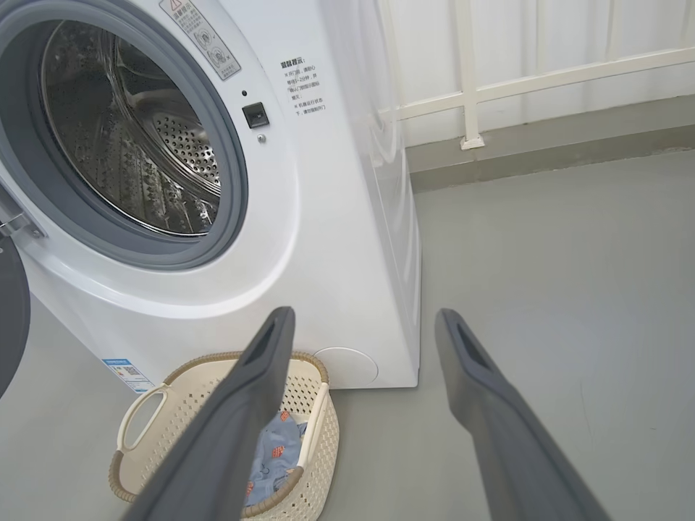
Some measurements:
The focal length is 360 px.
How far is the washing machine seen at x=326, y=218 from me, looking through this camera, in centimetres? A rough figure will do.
Close to 39 centimetres.
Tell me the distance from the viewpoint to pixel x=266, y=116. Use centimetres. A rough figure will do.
35 centimetres, roughly.
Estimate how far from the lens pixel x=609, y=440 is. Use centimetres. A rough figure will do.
I'd say 42 centimetres.
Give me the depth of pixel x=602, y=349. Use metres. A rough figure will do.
Pixel x=602, y=349 sits about 0.52 metres away.
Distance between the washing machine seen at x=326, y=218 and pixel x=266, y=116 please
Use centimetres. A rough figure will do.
approx 12 centimetres
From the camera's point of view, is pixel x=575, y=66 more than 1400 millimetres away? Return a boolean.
False
